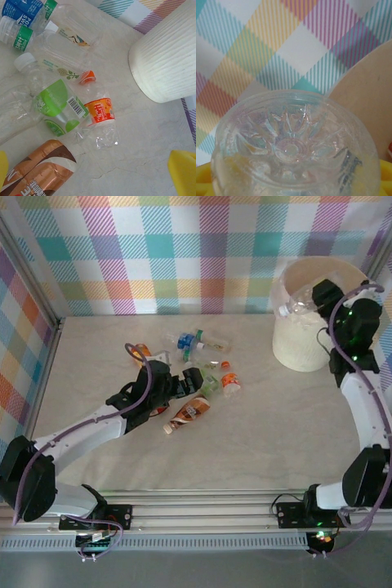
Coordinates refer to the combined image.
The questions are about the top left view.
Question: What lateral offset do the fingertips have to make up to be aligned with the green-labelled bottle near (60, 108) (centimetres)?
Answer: left 3.9 centimetres

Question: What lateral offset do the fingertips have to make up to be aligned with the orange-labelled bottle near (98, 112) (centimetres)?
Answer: right 2.2 centimetres

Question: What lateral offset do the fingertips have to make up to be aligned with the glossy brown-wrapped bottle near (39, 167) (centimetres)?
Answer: left 5.6 centimetres

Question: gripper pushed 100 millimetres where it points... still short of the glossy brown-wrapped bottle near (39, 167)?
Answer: no

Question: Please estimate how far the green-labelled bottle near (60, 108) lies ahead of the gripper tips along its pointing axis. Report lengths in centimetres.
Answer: about 13.8 centimetres

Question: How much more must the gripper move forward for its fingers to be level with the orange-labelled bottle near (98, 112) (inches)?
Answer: about 7.0 inches

